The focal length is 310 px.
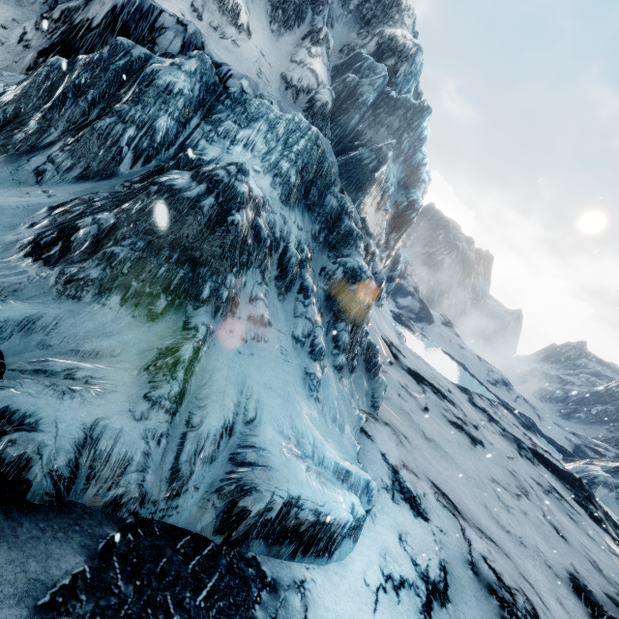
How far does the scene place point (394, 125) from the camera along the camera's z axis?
2230cm

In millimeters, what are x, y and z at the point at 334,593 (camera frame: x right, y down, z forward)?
(316, 3642, 3971)

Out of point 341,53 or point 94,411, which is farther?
point 341,53

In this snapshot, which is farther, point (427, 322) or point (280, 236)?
point (427, 322)

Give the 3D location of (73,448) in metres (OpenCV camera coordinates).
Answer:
(-2.18, 1.28, 2.86)

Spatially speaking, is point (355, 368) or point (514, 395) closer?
point (355, 368)

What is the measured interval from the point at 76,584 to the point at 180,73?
806 centimetres

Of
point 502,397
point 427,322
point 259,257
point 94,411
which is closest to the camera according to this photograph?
point 94,411

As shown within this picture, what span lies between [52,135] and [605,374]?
359ft

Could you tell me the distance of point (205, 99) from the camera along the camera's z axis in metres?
7.09

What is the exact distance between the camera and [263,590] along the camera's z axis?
3.36 metres

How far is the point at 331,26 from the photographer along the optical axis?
23500mm

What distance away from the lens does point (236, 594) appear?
308 cm

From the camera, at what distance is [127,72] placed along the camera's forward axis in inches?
243

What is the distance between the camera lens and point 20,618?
6.66 ft

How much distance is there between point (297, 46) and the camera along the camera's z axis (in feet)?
64.1

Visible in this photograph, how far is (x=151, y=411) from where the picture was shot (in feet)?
11.5

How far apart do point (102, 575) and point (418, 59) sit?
31.8 metres

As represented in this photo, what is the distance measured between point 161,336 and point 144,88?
5043 millimetres

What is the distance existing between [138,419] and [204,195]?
3.32m

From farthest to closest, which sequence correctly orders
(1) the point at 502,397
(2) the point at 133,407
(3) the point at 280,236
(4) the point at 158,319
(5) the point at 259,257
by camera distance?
(1) the point at 502,397 → (3) the point at 280,236 → (5) the point at 259,257 → (4) the point at 158,319 → (2) the point at 133,407

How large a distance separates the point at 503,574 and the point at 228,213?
29.2ft

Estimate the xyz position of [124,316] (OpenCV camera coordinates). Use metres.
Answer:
(-2.57, 0.10, 4.30)
